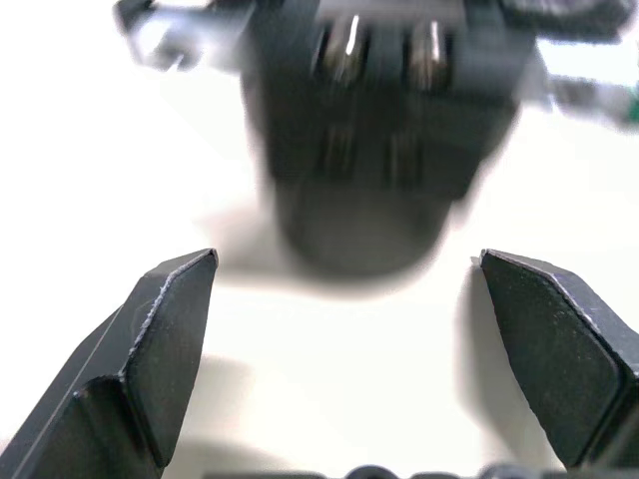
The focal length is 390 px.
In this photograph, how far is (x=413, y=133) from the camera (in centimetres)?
6.4

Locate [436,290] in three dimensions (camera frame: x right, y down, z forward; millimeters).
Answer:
(32, 14, 104)

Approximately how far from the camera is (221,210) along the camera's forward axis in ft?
0.388

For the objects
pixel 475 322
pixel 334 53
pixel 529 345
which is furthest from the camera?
pixel 475 322

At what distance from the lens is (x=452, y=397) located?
0.290ft

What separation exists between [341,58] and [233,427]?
76 mm

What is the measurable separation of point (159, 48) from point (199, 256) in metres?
0.041

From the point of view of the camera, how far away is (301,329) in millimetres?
97

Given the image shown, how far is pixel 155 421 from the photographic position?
0.064 meters

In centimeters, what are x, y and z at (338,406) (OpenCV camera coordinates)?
(0.5, 3.8, 8.7)

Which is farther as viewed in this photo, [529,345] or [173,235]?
[173,235]

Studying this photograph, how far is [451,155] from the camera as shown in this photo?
6.7 cm

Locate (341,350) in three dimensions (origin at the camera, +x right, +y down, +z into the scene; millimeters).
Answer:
(6, 27, 95)

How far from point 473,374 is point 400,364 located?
0.017m

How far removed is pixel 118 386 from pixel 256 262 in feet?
0.177

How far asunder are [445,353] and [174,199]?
8.9 centimetres

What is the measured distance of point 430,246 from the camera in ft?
0.357

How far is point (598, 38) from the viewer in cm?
5.8

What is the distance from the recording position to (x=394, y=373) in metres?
0.091

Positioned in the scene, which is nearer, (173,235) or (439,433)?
(439,433)

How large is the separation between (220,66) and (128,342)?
47 millimetres

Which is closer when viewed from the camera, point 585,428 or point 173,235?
point 585,428

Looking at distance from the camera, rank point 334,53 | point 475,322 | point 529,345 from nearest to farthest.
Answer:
point 334,53 → point 529,345 → point 475,322
